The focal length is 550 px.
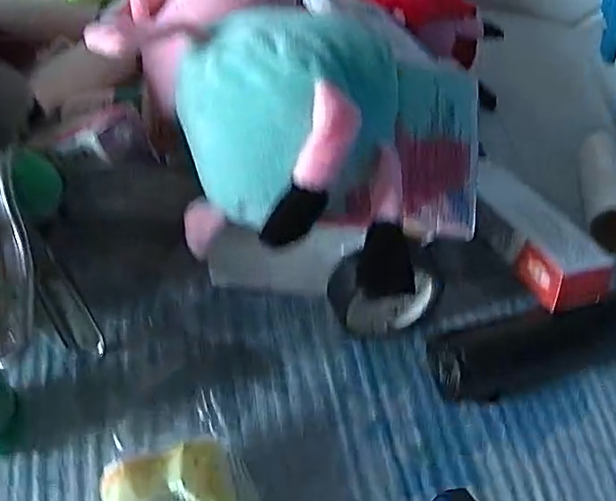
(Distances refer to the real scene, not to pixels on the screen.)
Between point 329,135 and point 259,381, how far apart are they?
0.387 ft

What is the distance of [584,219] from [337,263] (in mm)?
196

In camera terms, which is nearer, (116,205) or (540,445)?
(540,445)

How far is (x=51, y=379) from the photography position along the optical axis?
239 millimetres

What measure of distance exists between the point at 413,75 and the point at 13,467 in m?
0.26

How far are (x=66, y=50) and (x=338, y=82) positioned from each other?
25.1cm

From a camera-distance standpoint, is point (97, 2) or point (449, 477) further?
point (97, 2)

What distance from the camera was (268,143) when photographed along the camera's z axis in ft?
0.68

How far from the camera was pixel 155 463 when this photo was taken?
194mm

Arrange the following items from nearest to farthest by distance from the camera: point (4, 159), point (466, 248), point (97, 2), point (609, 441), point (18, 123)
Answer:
point (4, 159), point (609, 441), point (18, 123), point (466, 248), point (97, 2)

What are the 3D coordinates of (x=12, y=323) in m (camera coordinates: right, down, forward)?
(-0.115, 0.027, 0.192)

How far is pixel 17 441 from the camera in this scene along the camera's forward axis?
21.3 cm

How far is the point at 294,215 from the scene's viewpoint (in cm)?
19.9

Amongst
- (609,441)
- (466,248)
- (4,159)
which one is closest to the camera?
(4,159)

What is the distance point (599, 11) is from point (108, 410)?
0.84 meters

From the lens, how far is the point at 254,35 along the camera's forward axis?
0.22m

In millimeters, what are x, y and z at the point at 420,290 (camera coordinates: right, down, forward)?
(55, 18, 264)

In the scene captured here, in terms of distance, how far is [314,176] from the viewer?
19.8cm

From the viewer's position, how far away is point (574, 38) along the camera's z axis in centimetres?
65.2

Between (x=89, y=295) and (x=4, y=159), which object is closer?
(x=4, y=159)

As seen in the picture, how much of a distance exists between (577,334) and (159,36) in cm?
23.8

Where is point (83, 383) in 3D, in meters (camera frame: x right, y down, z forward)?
(-0.105, 0.062, 0.239)

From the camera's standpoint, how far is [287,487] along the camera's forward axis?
0.21m
